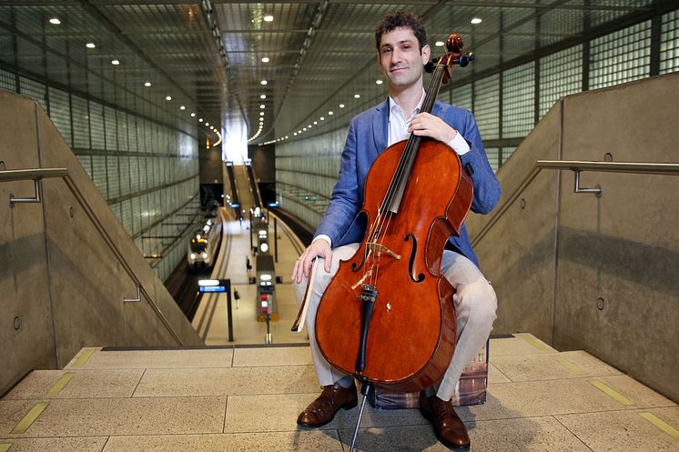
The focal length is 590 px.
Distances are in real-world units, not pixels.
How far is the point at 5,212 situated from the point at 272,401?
1.65 metres

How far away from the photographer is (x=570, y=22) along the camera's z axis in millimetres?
8133

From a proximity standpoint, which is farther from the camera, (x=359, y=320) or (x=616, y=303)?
(x=616, y=303)

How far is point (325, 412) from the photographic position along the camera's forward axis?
7.86 ft

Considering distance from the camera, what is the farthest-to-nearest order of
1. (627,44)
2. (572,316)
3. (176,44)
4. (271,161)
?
(271,161), (176,44), (627,44), (572,316)

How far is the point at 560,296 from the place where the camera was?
3.73 m

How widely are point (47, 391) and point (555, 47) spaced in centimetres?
844

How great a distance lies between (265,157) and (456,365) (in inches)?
2435

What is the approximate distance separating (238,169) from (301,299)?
65134 millimetres

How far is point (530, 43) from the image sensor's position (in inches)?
368

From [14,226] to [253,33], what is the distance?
7.78 meters

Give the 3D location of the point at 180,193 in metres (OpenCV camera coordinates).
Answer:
(-6.33, -1.31, 23.67)

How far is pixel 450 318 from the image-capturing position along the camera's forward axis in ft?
6.42

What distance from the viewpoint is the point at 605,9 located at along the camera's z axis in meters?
7.47

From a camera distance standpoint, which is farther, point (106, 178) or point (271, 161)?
point (271, 161)

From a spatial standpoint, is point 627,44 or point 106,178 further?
point 106,178

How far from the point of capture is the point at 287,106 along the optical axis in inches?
916

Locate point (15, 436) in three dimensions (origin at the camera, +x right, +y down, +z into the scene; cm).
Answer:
(-129, 84, 236)

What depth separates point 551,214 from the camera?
12.5 ft

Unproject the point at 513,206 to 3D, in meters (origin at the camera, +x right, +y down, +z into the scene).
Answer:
(1.29, -0.14, 4.39)

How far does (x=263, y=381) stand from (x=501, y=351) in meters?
1.43

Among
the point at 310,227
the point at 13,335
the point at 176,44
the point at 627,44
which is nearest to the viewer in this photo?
the point at 13,335

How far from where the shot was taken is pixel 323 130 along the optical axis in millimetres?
24328
